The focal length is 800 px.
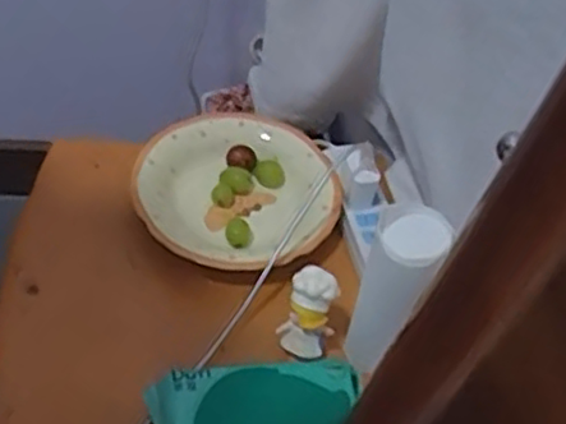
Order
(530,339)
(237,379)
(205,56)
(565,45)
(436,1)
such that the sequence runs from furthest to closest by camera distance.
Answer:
(205,56)
(436,1)
(237,379)
(565,45)
(530,339)

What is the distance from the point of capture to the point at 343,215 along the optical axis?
81.9cm

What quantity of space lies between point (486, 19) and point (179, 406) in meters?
0.38

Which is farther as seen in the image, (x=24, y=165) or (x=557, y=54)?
(x=24, y=165)

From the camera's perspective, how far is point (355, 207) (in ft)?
2.66

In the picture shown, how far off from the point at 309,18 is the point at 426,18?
0.611 feet

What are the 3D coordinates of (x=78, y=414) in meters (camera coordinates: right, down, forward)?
(-0.186, 0.184, 0.723)

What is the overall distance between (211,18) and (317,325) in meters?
0.55

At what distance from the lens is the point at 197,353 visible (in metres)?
0.74

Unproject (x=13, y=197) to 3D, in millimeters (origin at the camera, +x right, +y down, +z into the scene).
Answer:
(-431, -23, 1268)

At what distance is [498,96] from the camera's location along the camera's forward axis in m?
0.61

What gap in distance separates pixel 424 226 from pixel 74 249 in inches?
13.59

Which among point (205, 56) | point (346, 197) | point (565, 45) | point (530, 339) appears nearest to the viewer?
point (530, 339)

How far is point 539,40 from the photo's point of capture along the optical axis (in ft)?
1.86

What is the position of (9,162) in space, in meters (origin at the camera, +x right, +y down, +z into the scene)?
(-0.435, -0.078, 1.261)

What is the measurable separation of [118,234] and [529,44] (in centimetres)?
41.7

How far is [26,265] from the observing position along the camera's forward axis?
2.503ft

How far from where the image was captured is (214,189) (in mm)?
827

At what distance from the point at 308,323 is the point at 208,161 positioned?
23.5cm

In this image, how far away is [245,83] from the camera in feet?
4.01

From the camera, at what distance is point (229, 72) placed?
1229mm

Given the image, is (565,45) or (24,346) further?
(24,346)

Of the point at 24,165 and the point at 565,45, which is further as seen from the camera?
the point at 24,165
